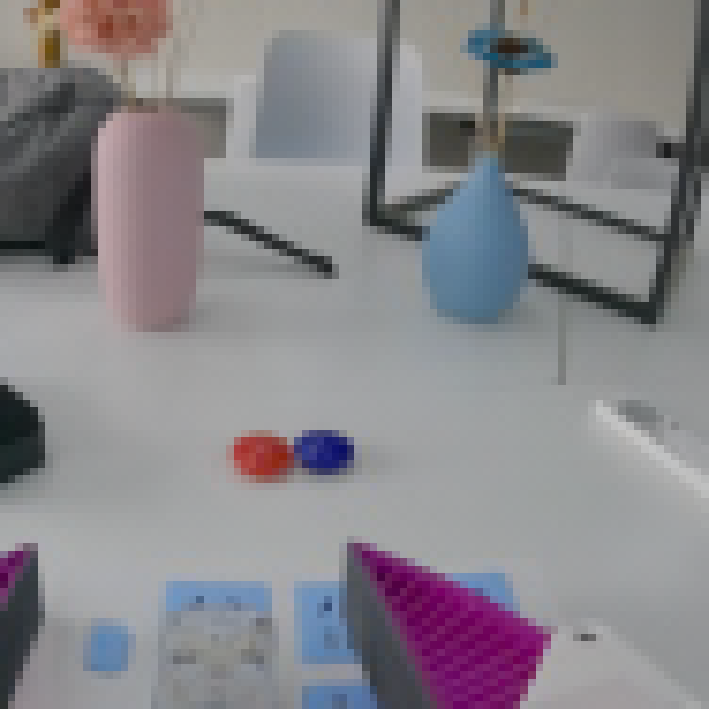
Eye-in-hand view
which farther the spot at (x=561, y=109) or the spot at (x=418, y=101) = spot at (x=561, y=109)
the spot at (x=131, y=599) distance from viewpoint (inches) = 8.2
Euclidean distance the spot at (x=79, y=297) to the spot at (x=49, y=599) (inches) = 13.7
depth of the spot at (x=403, y=509) (inches) = 12.8
